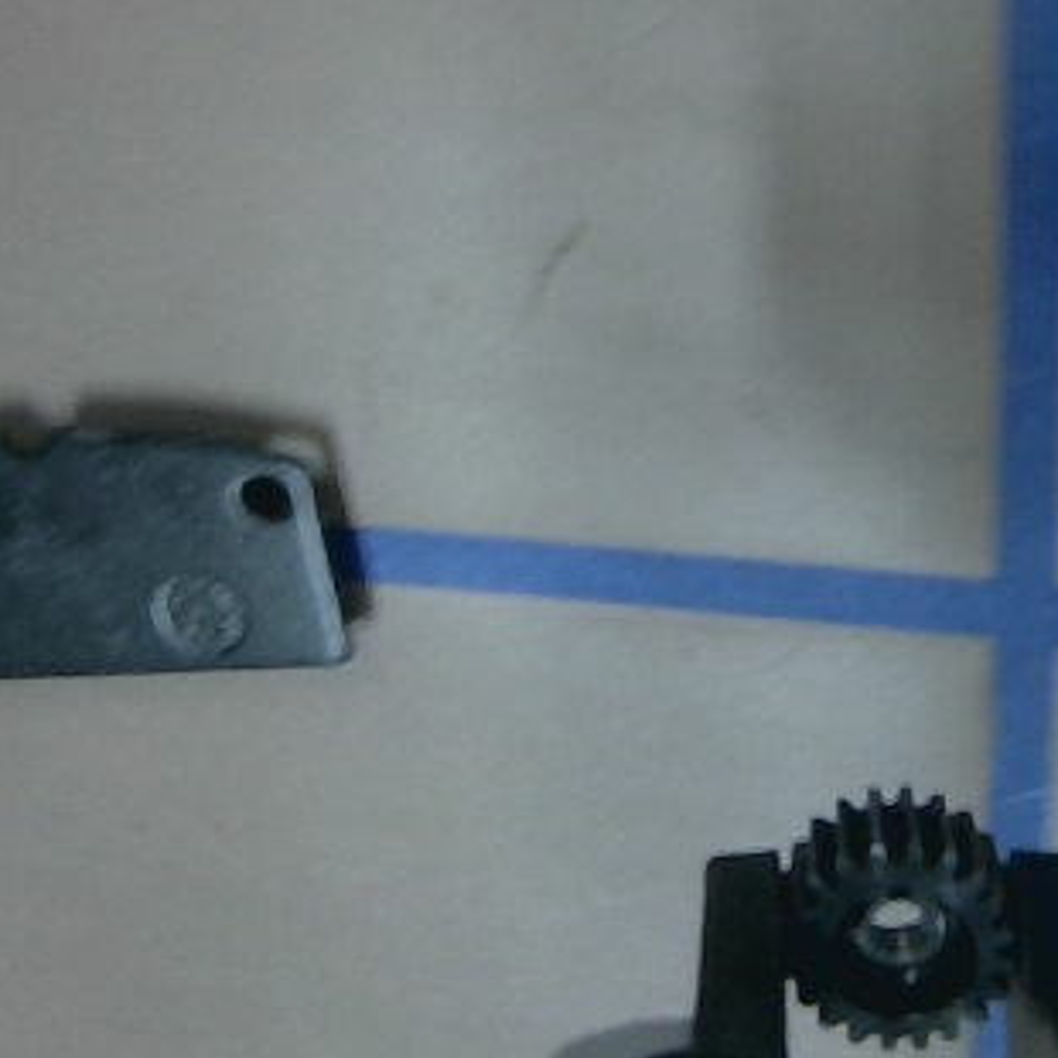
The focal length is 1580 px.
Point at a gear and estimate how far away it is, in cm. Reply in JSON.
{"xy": [902, 943], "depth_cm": 14.2}
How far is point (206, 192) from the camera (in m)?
0.242
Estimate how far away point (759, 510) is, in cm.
24.5
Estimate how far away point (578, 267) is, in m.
0.237
